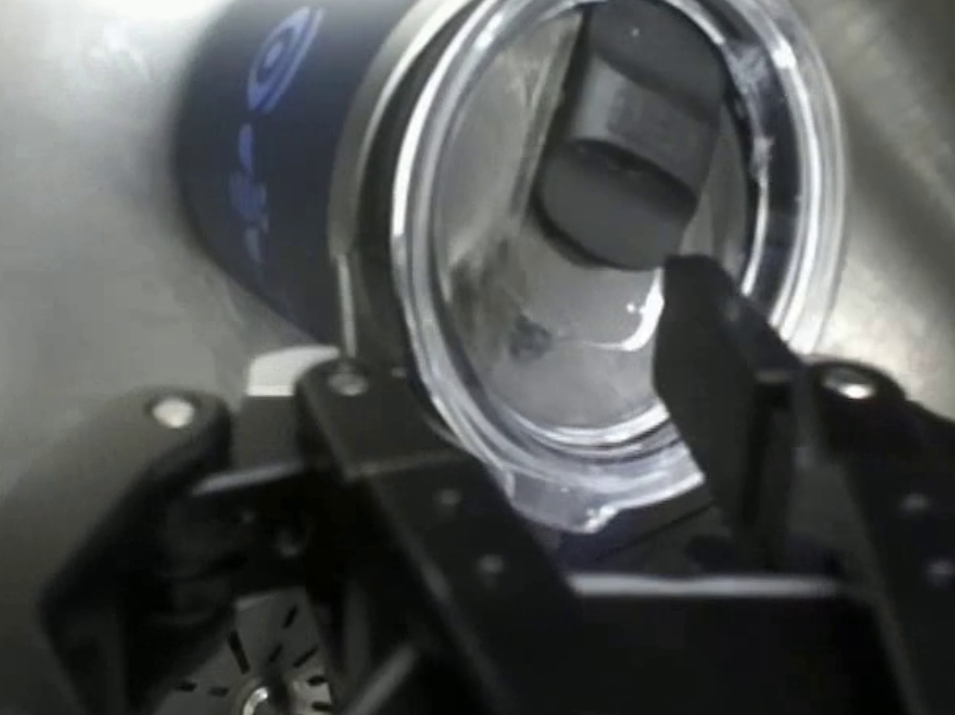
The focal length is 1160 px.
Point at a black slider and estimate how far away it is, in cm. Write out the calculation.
Location: (627, 148)
Endpoints: (594, 263), (671, 8)
Size in the image = √((671 − 594)² + (263 − 8)²) = 266 px
Actual size ≈ 4.0 cm
Distance = focal length × actual size / size in the image = 1160 × 4.0 / 266 = 17.4 cm
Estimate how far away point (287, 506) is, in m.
0.118
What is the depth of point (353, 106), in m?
0.166
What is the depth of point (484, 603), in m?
0.084
